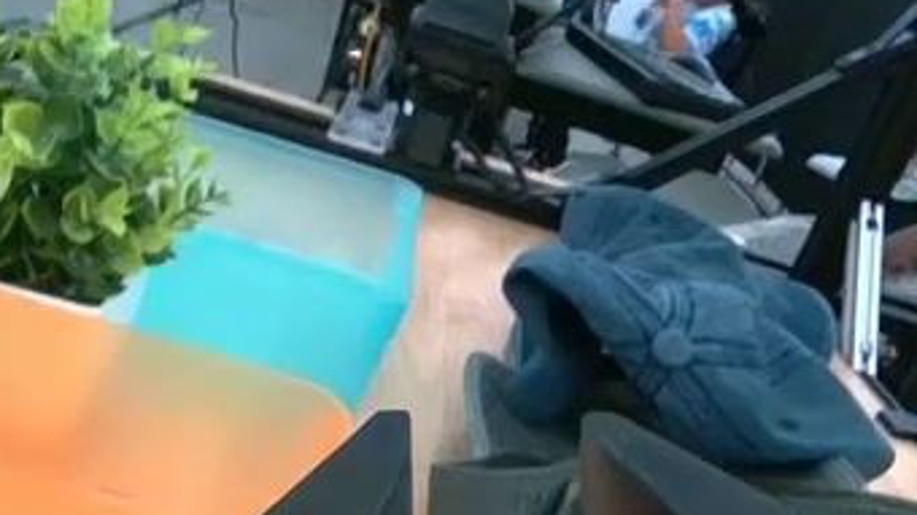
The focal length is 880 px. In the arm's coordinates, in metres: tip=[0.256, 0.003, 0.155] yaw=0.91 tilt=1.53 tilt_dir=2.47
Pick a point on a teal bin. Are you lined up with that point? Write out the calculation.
Teal bin: pixel (281, 289)
Spot straight below the gripper: below the picture
Gap right in the picture ~ -0.036 m
Gap up in the picture ~ 0.233 m
Picture right, in the arm's axes = (cos(yaw), sin(yaw)) = (cos(0.91), sin(0.91)) = (0.614, 0.790)
Picture up, in the arm's axes = (-sin(yaw), cos(yaw)) = (-0.790, 0.614)
Move = gap right * picture right + gap up * picture up = -0.036 * (0.614, 0.790) + 0.233 * (-0.790, 0.614) = (-0.206, 0.115) m
Goal = tip + move = (0.256, 0.003) + (-0.206, 0.115) = (0.050, 0.118) m
Distance to move = sqrt((-0.206)**2 + 0.115**2) = 0.236 m
Lined up (within 0.02 m)? 0.236 >= 0.02, so no
